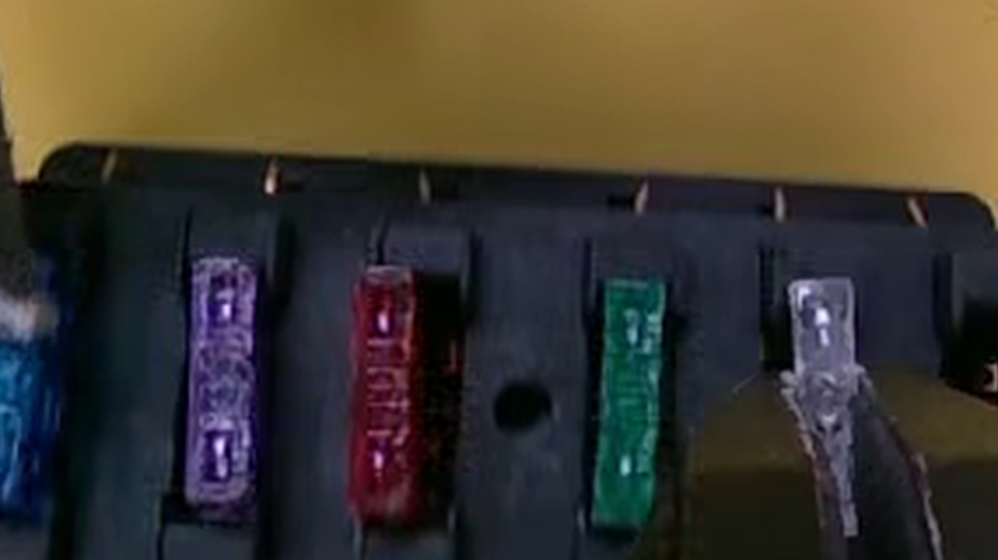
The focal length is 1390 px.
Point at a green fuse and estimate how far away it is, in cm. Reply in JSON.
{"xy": [621, 407], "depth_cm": 11.7}
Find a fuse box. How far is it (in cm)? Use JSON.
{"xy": [502, 407], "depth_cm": 12.0}
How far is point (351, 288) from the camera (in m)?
0.12
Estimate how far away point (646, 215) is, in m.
0.12
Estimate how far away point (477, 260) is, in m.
0.12
